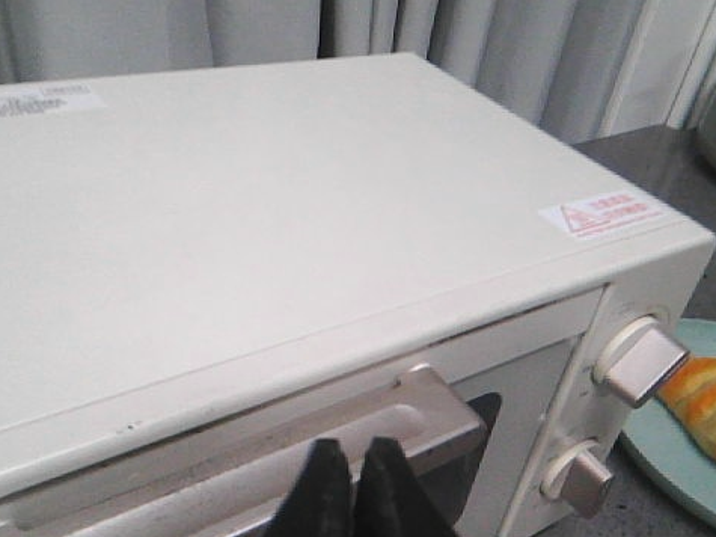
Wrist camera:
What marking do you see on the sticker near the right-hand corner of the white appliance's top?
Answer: It has a red warning triangle beside lines of red text.
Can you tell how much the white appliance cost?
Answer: No, its price isn't visible.
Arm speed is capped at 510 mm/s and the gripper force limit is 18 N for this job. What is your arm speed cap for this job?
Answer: My arm speed is capped at 510 mm/s.
What's the along-axis gap between the gripper tips and the spot at <223, 518>?
Answer: About 4.7 cm.
How far must the end effector travel sideways and vertically to aim directly at the spot at <223, 518>?
Answer: 3.0 cm to the left, then 4.1 cm down.
Relative to the gripper's current aim, how far over and up or down is the oven at <177, 239>?
Answer: 5.5 cm to the left, then 0.2 cm up.
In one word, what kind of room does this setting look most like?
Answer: Kitchen
what's the forward distance to the oven at <177, 239> from the fingertips along the gripper's pointing direction
Answer: About 13.0 cm.
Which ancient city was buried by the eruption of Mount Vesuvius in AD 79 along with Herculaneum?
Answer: Pompeii
